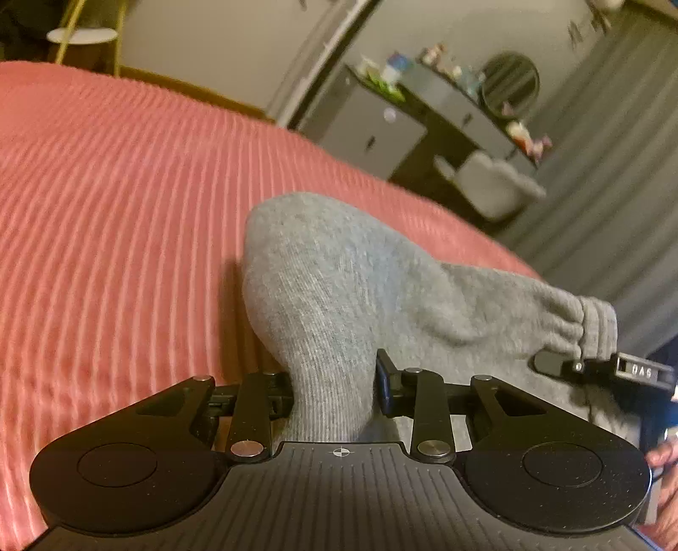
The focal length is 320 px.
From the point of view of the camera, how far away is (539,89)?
1.426 metres

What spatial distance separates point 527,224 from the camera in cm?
151.4

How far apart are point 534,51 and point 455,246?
1.750 m

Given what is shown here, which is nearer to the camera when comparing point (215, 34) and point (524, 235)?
point (215, 34)

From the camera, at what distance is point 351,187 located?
1.414ft

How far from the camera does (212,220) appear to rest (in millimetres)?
247

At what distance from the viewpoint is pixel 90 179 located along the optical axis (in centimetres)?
19.2

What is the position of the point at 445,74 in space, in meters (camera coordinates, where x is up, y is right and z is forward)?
(0.971, 0.491, 1.208)

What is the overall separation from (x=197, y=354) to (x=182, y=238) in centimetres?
9.5

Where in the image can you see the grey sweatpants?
(360,271)

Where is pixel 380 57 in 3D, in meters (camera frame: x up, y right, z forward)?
(1.111, 0.194, 1.290)

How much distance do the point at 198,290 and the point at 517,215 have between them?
180.8 centimetres

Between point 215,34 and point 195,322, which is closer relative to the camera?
point 195,322

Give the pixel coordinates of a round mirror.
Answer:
(511, 83)

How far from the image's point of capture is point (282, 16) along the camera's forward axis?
1132mm

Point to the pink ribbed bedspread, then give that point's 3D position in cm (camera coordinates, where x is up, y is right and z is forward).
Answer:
[126, 190], at (7.4, -17.5, 20.9)

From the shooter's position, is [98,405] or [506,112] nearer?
[98,405]

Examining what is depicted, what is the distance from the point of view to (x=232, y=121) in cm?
37.4

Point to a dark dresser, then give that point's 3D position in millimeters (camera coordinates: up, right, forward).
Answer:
[406,123], at (687, 283, 1247)

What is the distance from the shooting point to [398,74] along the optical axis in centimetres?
132.7

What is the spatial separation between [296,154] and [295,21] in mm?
1352
